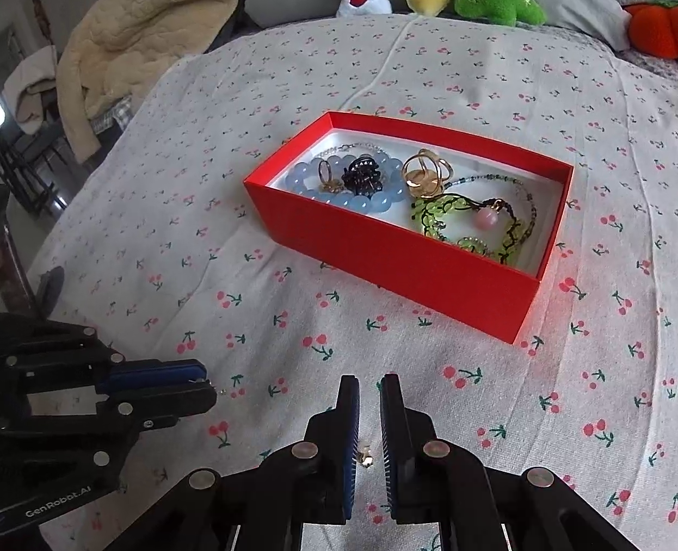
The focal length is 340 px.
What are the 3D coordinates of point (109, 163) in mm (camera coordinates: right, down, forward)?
(-460, -228, 526)

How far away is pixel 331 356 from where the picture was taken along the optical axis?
17.7 centimetres

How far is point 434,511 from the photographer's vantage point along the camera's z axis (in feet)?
0.201

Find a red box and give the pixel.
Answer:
[396, 256]

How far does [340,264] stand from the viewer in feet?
0.672

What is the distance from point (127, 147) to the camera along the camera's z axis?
1.747 ft

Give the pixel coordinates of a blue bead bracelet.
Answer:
[346,200]

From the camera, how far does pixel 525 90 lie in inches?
10.96

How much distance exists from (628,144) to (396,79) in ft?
0.876

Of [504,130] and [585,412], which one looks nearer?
[585,412]

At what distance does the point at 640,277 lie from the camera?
15.1 cm

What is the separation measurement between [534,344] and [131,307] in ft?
0.934

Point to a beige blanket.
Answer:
(150, 20)

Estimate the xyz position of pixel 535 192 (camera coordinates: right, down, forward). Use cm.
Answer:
(10.9, -4.9, 16.1)

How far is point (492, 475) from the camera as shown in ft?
0.223

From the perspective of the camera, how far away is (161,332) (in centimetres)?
21.1

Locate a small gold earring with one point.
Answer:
[365, 456]

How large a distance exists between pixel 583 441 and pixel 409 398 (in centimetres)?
9.3

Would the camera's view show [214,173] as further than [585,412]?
Yes

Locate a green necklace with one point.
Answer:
(470,221)

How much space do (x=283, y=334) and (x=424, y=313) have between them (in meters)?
0.082

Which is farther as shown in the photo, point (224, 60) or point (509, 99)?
point (224, 60)
